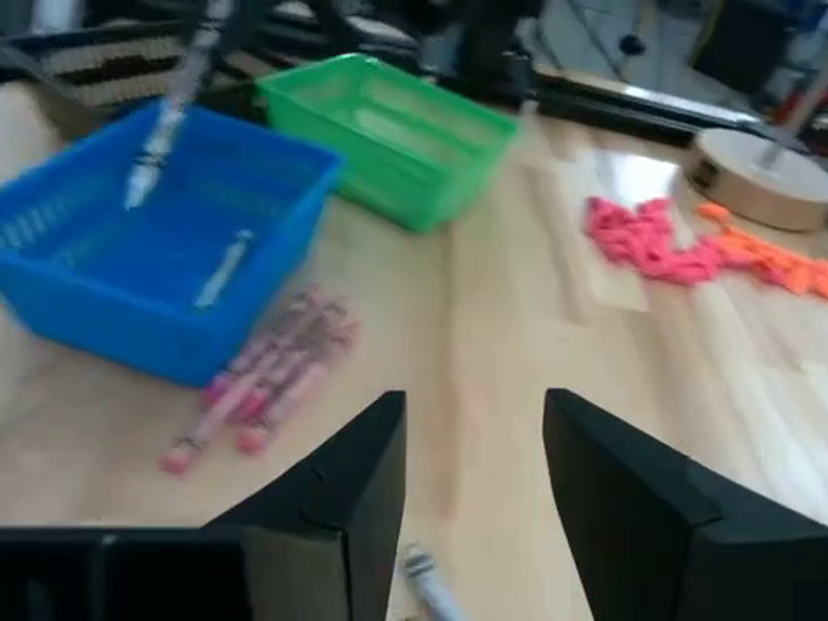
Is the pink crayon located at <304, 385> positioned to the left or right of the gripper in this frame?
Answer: The pink crayon located at <304, 385>? left.
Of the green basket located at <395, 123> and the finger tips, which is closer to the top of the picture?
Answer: The green basket located at <395, 123> is nearer the top of the picture than the finger tips.
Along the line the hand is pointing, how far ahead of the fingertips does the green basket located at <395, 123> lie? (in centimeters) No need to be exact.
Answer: Close to 37 centimeters.
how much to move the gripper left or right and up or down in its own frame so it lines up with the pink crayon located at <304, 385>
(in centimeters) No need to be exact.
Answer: It's 7 centimeters to the left and 6 centimeters down in the gripper's frame.
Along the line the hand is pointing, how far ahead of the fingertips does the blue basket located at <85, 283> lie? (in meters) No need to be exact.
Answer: I'd say 0.10 meters.
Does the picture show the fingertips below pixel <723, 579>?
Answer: No.
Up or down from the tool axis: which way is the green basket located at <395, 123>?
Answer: You'd move up.
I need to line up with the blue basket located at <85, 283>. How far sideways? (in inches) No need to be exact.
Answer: 5 inches to the left, roughly.
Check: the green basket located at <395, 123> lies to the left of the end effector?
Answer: yes
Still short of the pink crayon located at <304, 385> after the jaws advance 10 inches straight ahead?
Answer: no
